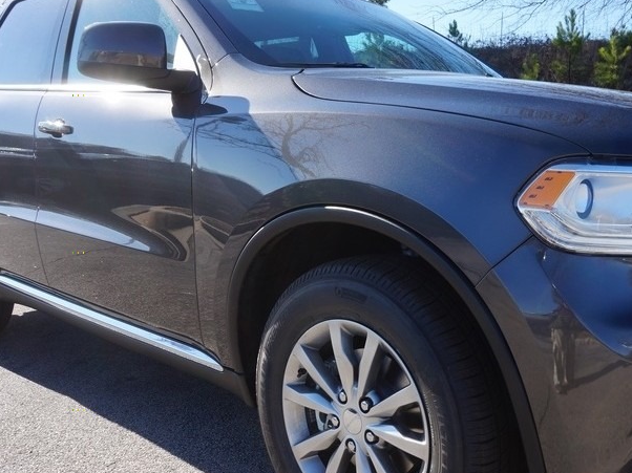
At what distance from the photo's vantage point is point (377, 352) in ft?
6.17

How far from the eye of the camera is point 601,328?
1486mm

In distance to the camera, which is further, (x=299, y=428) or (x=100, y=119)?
(x=100, y=119)

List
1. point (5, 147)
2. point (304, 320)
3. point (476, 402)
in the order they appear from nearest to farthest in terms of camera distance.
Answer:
point (476, 402) < point (304, 320) < point (5, 147)

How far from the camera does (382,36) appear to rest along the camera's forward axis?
9.83 feet

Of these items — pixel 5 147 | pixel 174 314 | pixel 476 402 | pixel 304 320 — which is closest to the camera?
pixel 476 402

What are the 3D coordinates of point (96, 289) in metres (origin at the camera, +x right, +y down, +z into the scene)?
(-0.83, 0.21, 2.95)

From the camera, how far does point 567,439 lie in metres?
1.56

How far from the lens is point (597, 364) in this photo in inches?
58.8

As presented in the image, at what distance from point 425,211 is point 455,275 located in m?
0.17

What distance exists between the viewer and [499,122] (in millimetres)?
1720

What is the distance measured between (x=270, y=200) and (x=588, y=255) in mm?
914

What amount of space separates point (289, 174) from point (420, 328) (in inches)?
23.1

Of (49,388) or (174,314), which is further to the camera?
(49,388)

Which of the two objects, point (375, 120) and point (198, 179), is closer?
point (375, 120)

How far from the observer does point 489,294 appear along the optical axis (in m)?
1.62

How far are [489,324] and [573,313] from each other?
0.64 ft

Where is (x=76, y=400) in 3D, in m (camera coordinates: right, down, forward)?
(-1.04, 0.72, 3.38)

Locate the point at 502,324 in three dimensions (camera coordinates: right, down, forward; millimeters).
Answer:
(407, 192, 1603)

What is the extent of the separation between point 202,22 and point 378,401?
1411 millimetres

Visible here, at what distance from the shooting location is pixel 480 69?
3.25 m

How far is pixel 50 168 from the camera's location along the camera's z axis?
3.06 meters

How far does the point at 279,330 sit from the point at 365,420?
0.36 metres
